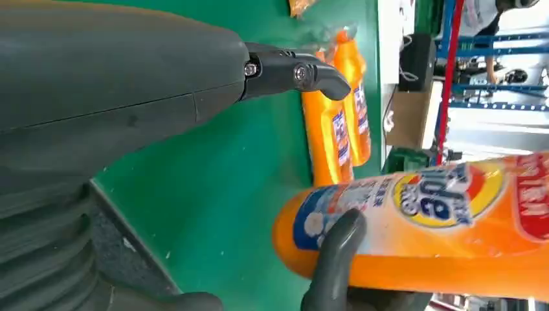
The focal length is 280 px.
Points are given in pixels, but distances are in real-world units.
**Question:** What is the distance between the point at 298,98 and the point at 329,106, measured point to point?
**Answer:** Around 58 mm, point to point.

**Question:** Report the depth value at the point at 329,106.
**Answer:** Around 460 mm.

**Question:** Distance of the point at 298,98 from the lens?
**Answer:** Depth: 483 mm.

